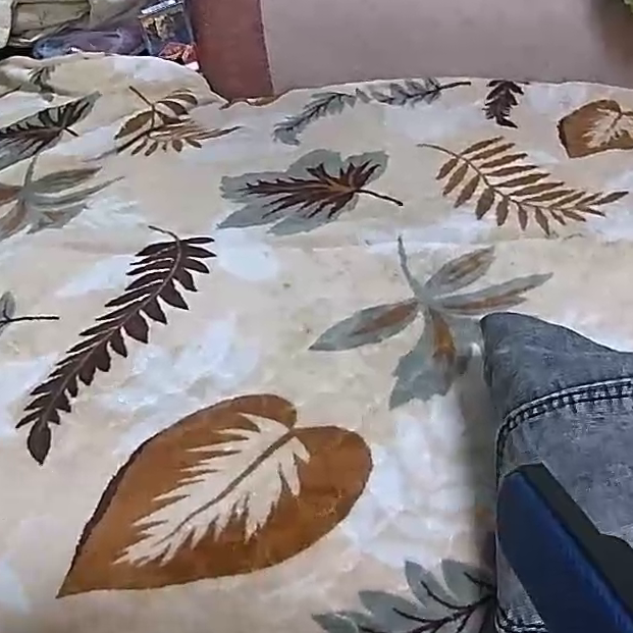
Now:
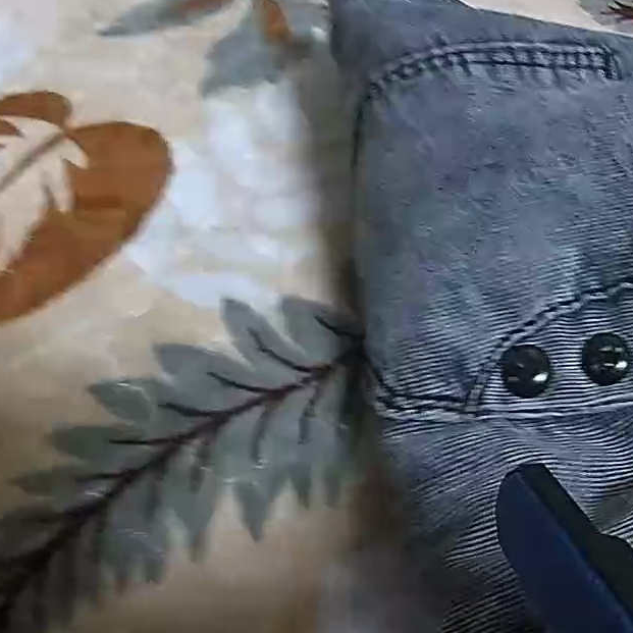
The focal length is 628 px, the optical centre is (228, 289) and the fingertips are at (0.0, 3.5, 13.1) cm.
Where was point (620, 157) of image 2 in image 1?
out of view
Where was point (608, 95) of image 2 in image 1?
out of view
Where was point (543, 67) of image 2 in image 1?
[627, 396]
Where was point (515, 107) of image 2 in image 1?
[603, 434]
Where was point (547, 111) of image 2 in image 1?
[624, 436]
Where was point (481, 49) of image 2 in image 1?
[584, 389]
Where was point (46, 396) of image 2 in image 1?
[284, 620]
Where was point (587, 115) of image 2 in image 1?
out of view
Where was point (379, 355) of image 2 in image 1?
[505, 600]
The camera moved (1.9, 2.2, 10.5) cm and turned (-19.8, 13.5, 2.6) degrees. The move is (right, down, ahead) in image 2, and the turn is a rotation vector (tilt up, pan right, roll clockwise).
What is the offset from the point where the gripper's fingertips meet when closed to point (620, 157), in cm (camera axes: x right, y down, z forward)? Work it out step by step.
Match in image 1: out of view, so can't triangulate
Depth by eye ~ 15.2 cm
Right of the camera ~ 11.3 cm
Down from the camera ~ -3.8 cm
Offset = (right, down, depth) - fingertips = (11.3, -3.8, 15.2) - (0.0, 3.5, 13.1) = (11.3, -7.3, 2.1) cm
Between the fingers? no
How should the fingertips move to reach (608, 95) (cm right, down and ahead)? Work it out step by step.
Match in image 1: out of view, so can't triangulate
Depth by eye ~ 15.9 cm
Right of the camera ~ 11.6 cm
Down from the camera ~ -5.9 cm
Offset = (right, down, depth) - fingertips = (11.6, -5.9, 15.9) - (0.0, 3.5, 13.1) = (11.6, -9.4, 2.8) cm
Between the fingers? no
